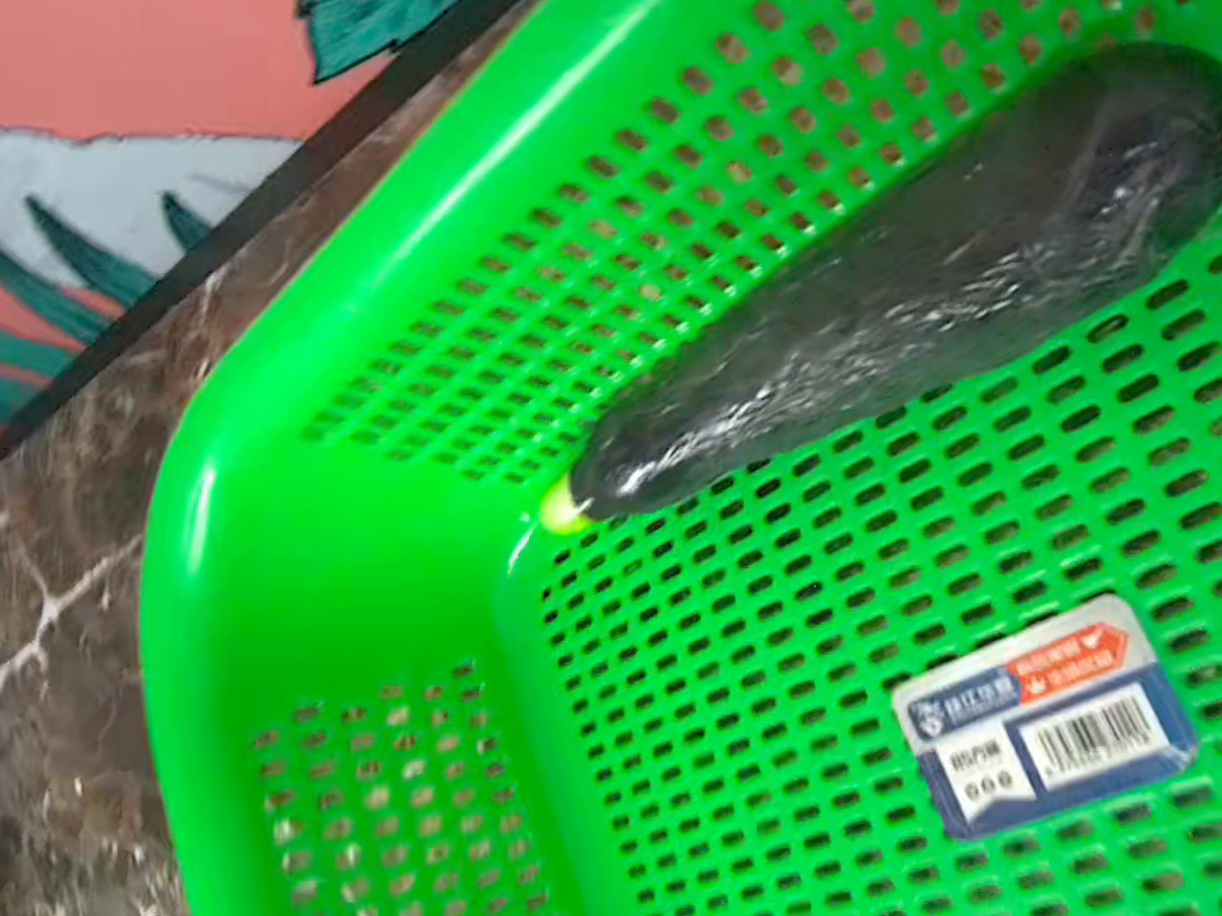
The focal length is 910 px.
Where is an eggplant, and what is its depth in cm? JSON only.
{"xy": [1052, 211], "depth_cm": 16.0}
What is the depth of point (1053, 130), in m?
0.159
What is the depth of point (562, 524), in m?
0.265
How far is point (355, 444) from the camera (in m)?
0.218
